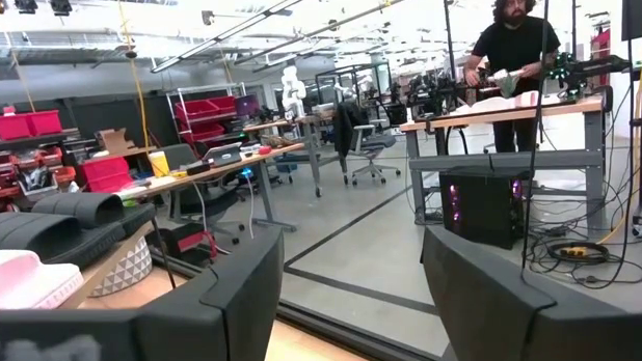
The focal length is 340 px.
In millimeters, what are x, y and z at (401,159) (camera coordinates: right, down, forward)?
(1188, -313, 4983)

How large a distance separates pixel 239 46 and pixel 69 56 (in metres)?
2.256

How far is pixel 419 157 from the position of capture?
264.4cm

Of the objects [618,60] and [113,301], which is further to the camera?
[618,60]

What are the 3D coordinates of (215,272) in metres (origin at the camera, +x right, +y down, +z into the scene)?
(-0.023, 0.020, 0.072)

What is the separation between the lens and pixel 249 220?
3.568 metres

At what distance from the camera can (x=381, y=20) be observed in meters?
5.152

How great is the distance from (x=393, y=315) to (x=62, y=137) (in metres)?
2.126

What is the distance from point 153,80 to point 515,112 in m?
4.803

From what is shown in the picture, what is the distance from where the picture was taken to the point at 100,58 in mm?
4601

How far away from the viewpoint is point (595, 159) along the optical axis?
6.420ft

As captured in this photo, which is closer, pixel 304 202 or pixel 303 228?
pixel 303 228

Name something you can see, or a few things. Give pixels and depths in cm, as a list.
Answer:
- person [517,51]: 226.9 cm
- lit computer tower [482,206]: 224.1 cm
- office chair [368,149]: 443.4 cm

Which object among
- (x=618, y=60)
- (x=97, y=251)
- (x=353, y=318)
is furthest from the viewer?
(x=618, y=60)

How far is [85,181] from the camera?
2.136m

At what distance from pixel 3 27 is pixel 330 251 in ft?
15.068

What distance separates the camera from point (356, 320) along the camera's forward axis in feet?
5.584

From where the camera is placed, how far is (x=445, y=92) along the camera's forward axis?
8.529 ft
